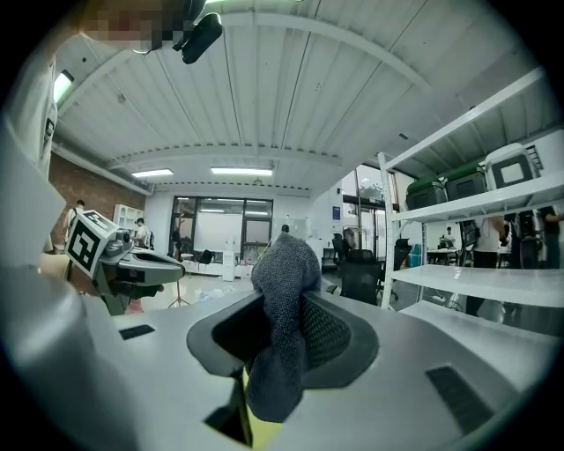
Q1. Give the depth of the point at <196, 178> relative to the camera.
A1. 3.54m.

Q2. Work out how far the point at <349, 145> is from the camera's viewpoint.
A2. 2.02m.

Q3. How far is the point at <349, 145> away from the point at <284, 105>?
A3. 1.35m.

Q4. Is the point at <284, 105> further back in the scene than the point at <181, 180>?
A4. No.

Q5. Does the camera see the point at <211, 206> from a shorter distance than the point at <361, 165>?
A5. Yes.

